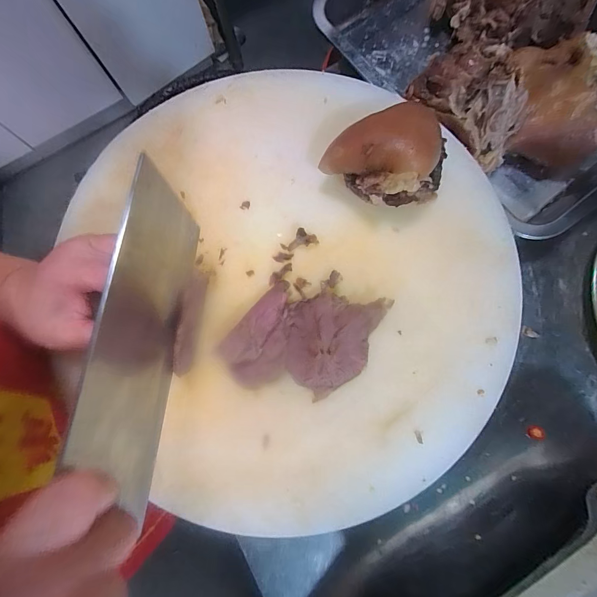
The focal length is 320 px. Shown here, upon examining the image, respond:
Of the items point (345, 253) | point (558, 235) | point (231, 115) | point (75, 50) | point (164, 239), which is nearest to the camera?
point (164, 239)

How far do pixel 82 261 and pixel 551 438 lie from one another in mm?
407

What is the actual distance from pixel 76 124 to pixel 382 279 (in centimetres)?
150.3

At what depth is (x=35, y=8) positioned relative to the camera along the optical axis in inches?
36.26

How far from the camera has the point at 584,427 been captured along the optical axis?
29.7 cm

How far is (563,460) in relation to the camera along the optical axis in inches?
11.43

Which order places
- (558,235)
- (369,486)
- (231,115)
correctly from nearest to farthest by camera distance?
(369,486) → (231,115) → (558,235)

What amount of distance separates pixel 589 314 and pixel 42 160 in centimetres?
174.0

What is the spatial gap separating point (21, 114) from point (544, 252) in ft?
5.208

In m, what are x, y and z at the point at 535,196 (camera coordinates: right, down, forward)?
(0.253, -0.109, 0.341)

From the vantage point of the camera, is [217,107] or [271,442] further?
[217,107]

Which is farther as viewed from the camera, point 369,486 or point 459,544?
point 459,544

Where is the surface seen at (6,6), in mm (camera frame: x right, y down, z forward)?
(-817, -817, 896)

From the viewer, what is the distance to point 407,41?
383 mm

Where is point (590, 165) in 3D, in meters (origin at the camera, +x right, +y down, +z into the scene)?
(0.309, -0.141, 0.339)

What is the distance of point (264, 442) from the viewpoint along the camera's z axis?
23.4 centimetres

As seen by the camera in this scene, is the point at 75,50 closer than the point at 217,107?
No

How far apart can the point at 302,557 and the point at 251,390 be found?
0.169 metres

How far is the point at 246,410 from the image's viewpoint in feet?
0.787

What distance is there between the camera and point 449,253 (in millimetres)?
256

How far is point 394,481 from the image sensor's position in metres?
0.225

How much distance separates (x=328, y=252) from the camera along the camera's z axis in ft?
0.866

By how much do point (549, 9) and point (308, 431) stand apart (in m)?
0.473
